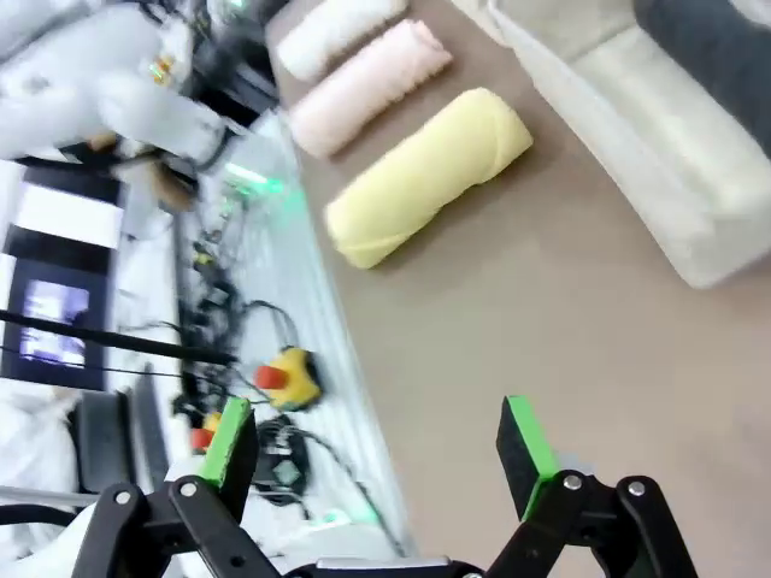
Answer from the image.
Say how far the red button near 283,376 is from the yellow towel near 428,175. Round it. ~41 centimetres
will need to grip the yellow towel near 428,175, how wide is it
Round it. ~7 centimetres
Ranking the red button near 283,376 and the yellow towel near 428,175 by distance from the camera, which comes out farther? The red button
